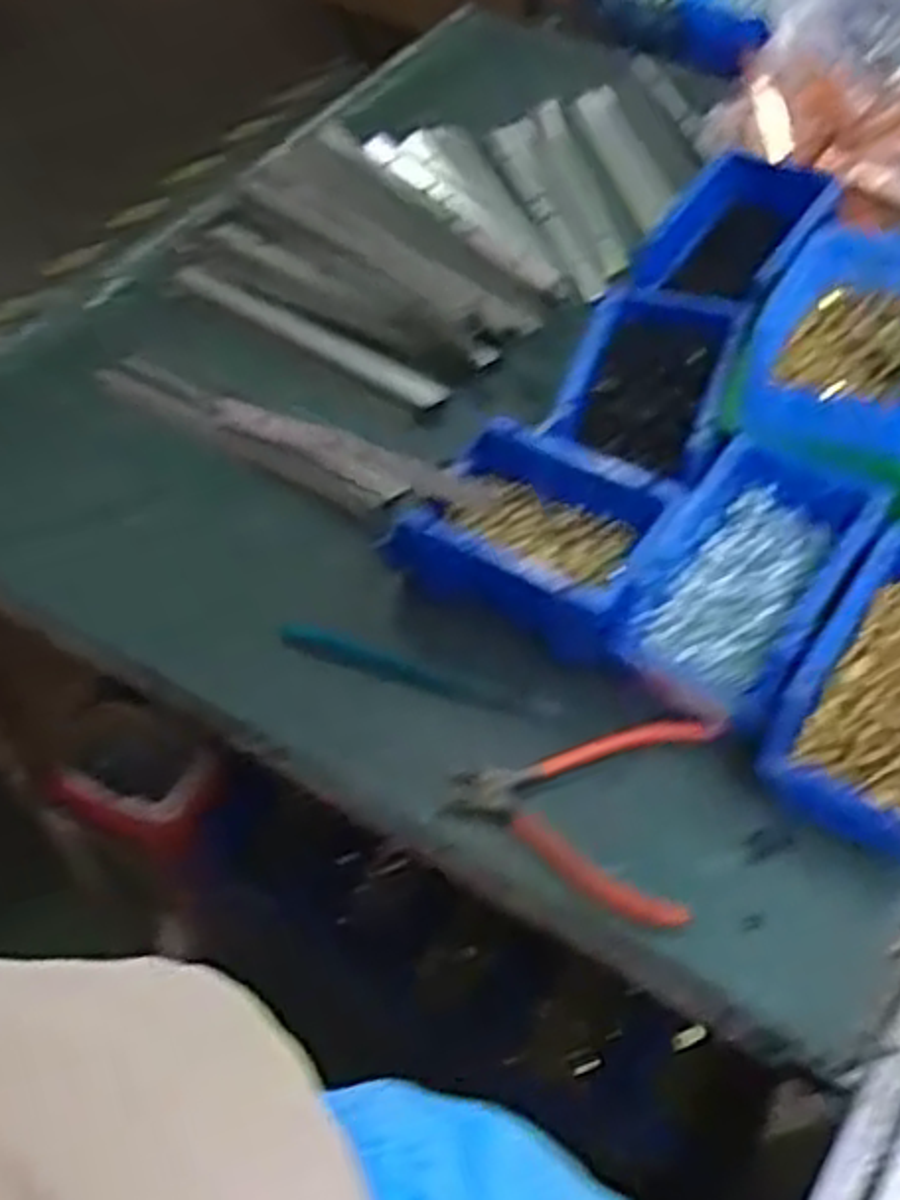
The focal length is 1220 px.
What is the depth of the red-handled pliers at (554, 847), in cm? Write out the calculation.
Edge pixels: (445, 808), (719, 728)
Physical span across the view ≈ 15.7 cm
Apparent span = √((719 - 445)² + (808 - 728)²) = 285 px
Distance = focal length · physical span / apparent span = 1220 · 15.7 / 285 = 67.2 cm
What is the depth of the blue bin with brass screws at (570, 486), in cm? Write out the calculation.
Edge pixels: (400, 511), (616, 616)
Physical span across the view ≈ 14.6 cm
Apparent span = √((616 - 400)² + (616 - 511)²) = 240 px
Distance = focal length · physical span / apparent span = 1220 · 14.6 / 240 = 74.2 cm
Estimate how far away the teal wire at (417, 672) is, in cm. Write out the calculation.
Edge pixels: (280, 631), (554, 716)
Physical span across the view ≈ 17.2 cm
Apparent span = √((554 - 280)² + (716 - 631)²) = 287 px
Distance = focal length · physical span / apparent span = 1220 · 17.2 / 287 = 73.1 cm
